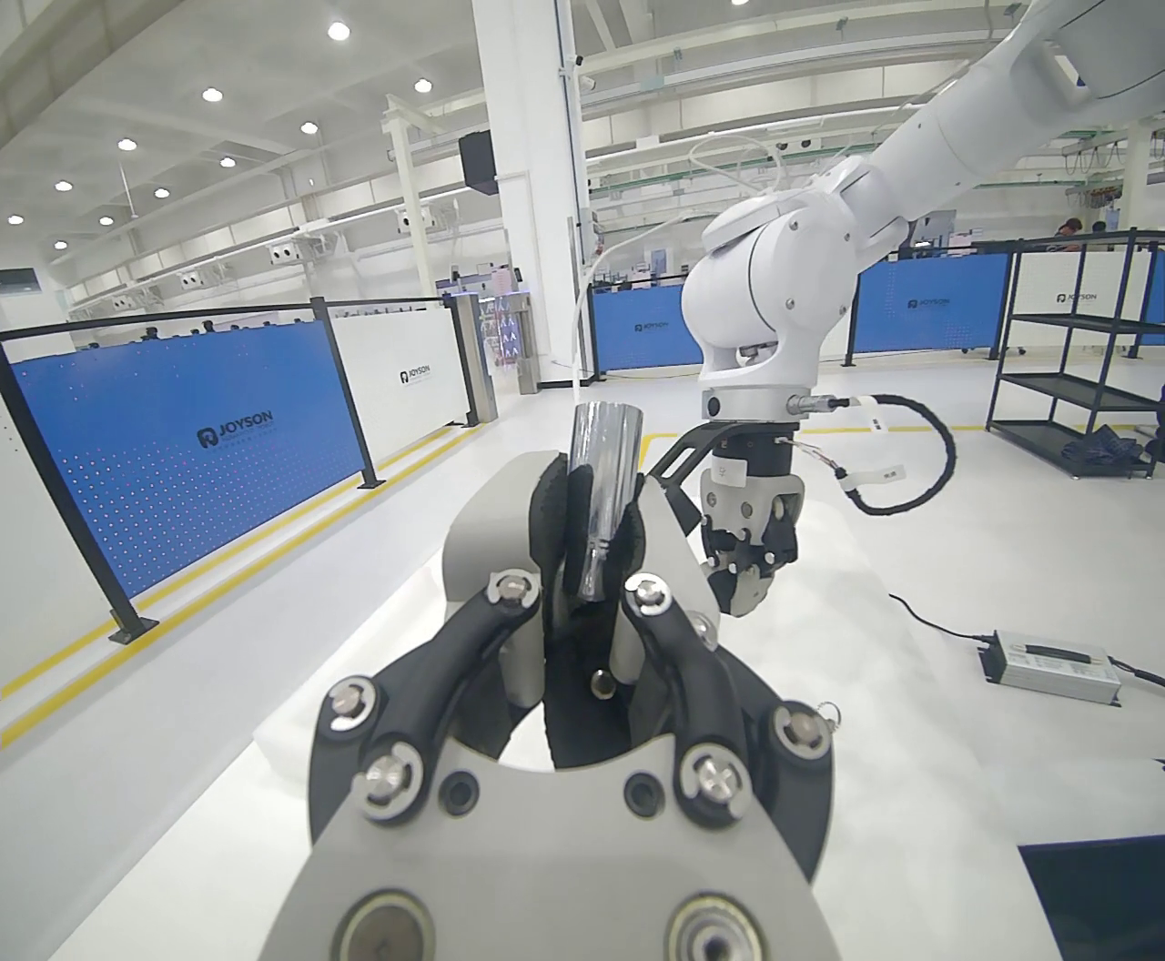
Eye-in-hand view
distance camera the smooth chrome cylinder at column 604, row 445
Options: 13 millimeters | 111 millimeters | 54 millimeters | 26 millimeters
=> 111 millimeters
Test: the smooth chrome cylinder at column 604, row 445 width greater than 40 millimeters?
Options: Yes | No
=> No
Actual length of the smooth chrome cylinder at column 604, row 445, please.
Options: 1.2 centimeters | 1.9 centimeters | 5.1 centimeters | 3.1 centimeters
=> 5.1 centimeters
